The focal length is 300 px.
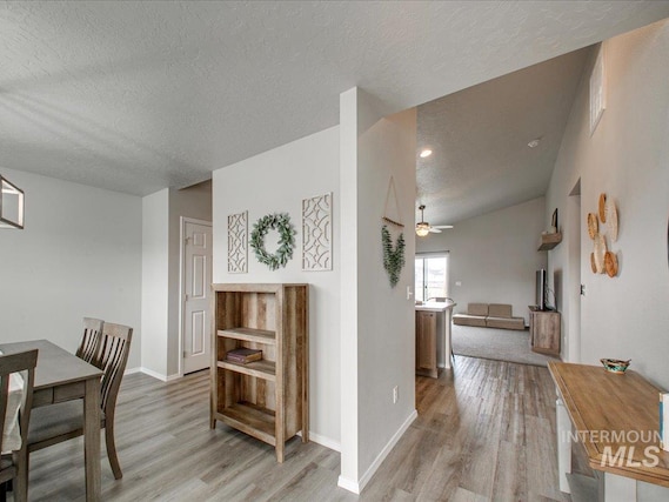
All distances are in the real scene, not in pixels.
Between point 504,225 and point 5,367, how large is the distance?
9.55m

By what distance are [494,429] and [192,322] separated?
3694 millimetres

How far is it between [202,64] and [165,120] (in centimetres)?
83

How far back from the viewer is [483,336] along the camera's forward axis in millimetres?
6678

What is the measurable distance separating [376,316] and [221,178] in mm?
2300

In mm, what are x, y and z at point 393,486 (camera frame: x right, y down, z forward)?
(369, 1478, 1884)

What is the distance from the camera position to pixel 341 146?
1959 mm

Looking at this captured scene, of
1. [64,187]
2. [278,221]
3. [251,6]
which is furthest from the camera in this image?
[64,187]

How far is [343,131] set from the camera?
76.6 inches

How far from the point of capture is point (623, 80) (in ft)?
6.35

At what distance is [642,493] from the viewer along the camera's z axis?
1.15 m

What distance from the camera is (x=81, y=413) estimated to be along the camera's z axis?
72.6 inches

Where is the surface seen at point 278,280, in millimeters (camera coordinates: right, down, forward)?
(-513, 265, 2700)

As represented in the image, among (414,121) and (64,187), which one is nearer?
(414,121)

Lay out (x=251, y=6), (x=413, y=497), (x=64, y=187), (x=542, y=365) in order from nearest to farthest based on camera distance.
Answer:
(x=251, y=6)
(x=413, y=497)
(x=64, y=187)
(x=542, y=365)

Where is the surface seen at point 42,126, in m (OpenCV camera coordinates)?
(-2.29, -0.98, 2.31)

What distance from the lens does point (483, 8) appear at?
1.31m

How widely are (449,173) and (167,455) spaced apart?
16.1 ft

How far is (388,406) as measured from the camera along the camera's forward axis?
90.0 inches

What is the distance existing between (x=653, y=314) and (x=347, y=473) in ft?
6.17

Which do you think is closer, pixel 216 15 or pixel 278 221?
pixel 216 15

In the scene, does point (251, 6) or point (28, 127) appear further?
point (28, 127)

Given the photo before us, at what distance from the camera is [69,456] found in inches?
86.1
